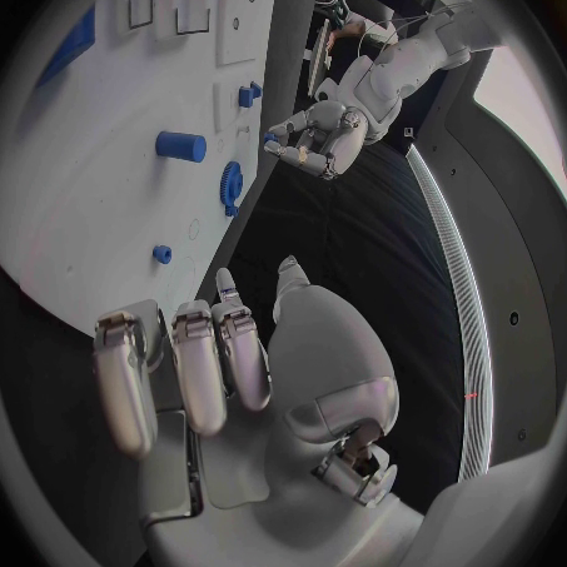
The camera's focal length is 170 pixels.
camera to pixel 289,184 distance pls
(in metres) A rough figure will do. 1.12 metres
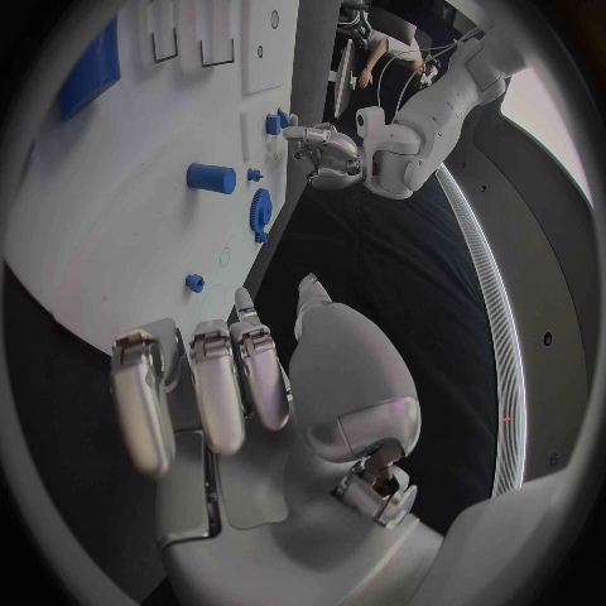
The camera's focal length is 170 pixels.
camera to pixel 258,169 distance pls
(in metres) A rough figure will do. 0.22 metres
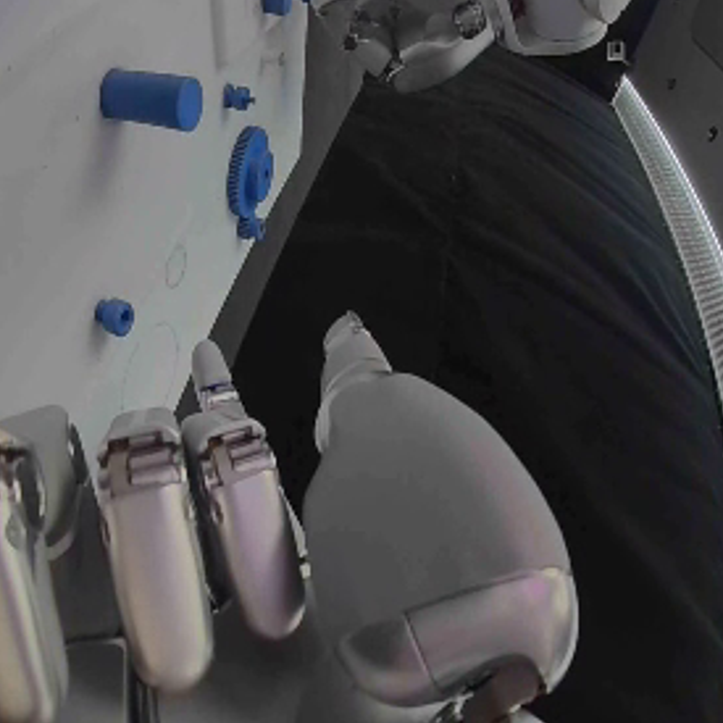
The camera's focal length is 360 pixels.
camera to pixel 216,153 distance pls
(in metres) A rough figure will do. 0.21 metres
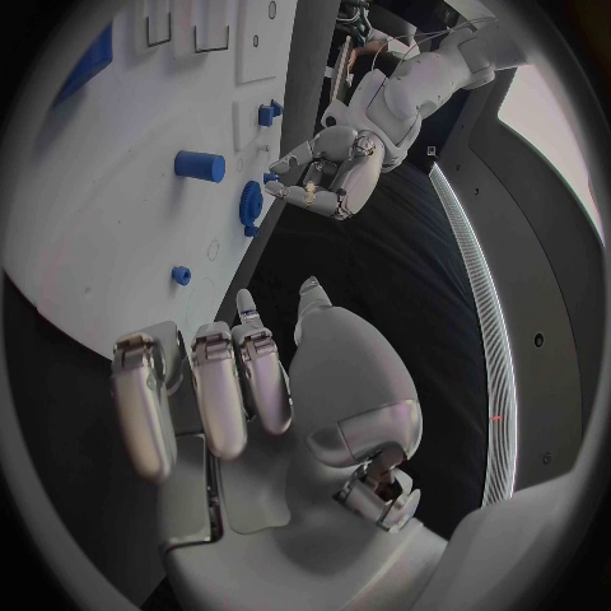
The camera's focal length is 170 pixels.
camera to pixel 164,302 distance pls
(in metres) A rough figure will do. 0.12 metres
